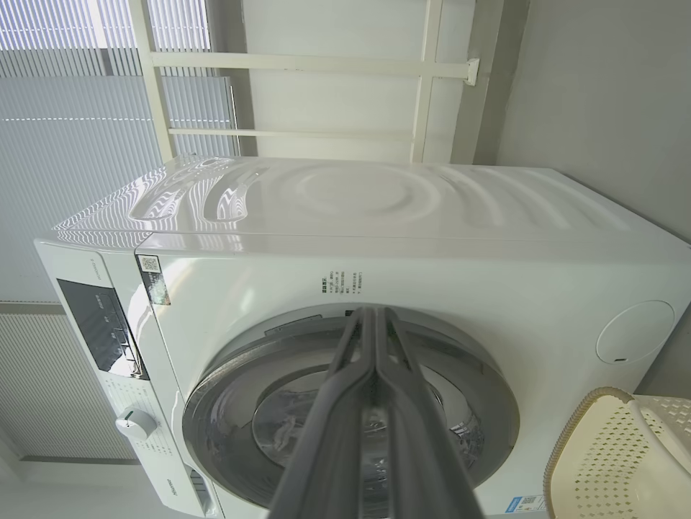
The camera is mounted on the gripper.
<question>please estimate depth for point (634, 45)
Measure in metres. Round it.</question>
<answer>0.52m</answer>
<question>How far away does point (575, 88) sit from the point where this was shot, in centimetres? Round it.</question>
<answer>68cm</answer>
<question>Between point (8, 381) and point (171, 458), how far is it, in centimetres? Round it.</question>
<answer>171cm</answer>
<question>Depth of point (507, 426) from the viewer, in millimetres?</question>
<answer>429mm</answer>
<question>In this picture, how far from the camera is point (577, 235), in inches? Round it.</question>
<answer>16in</answer>
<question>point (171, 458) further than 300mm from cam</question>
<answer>yes</answer>
